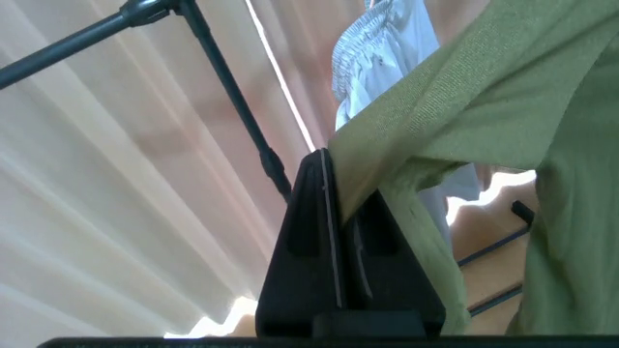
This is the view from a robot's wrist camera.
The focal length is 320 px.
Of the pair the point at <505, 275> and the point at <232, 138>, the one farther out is the point at <505, 275>.
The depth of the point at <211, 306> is 1.125 m.
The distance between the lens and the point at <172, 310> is 1.078 m.
